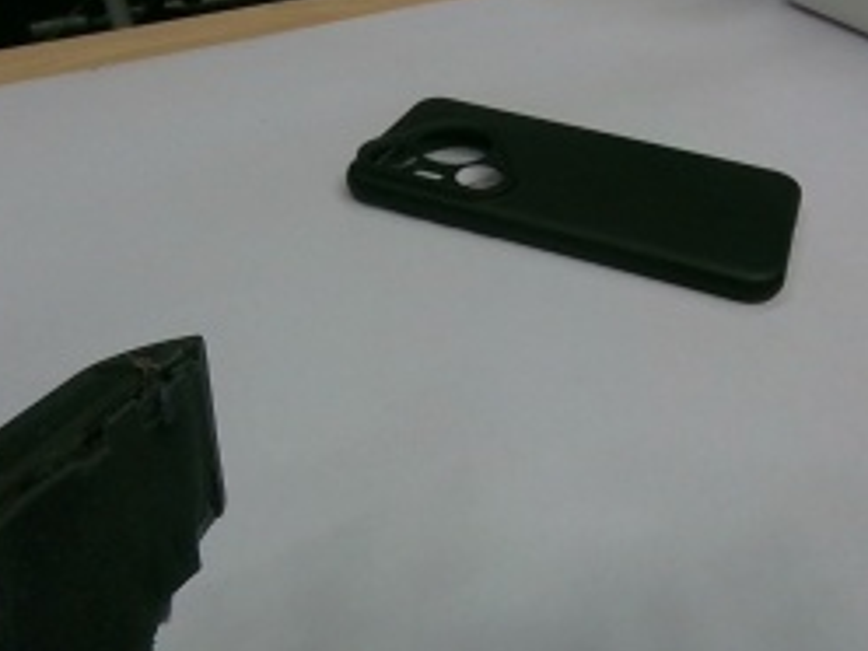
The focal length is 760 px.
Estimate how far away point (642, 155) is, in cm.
30.0
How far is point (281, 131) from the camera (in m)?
0.323
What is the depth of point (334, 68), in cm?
36.9
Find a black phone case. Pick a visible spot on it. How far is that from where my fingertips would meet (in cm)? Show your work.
Where the fingertips would meet: at (590, 387), depth: about 11.2 cm
Black phone case: at (677, 215), depth: about 27.2 cm
Ahead = object depth - fingertip depth = 27.2 - 11.2 = 16.0 cm
Right of the fingertips: about 4.6 cm
Down from the fingertips: about -5.2 cm
Distance = sqrt(ahead^2 + right^2 + down^2) = sqrt(16.0^2 + 4.6^2 + (-5.2)^2) = 17.4 cm
